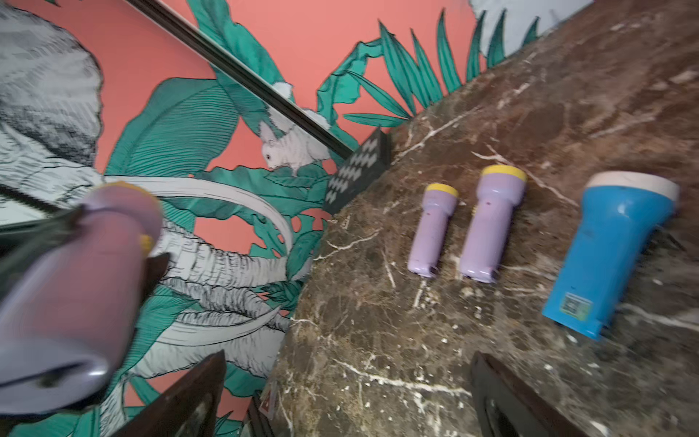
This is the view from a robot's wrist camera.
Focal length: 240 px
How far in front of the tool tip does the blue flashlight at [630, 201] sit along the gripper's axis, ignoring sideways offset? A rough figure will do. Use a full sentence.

The forward distance from the fingertips along the gripper's pointing direction to the blue flashlight at [630, 201] is 10cm.

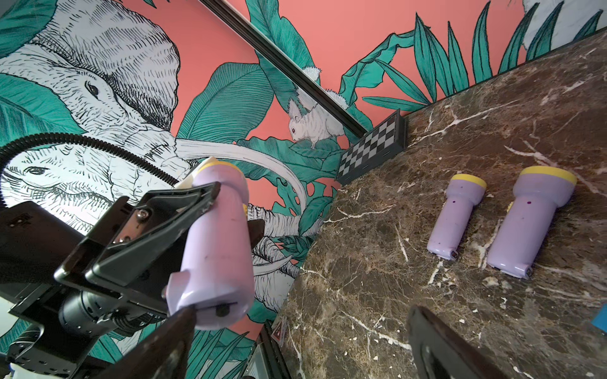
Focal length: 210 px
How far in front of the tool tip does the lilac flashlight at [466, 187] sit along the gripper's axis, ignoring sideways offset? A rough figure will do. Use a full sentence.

The forward distance from the fingertips along the gripper's pointing direction to the lilac flashlight at [466, 187] is 22cm.

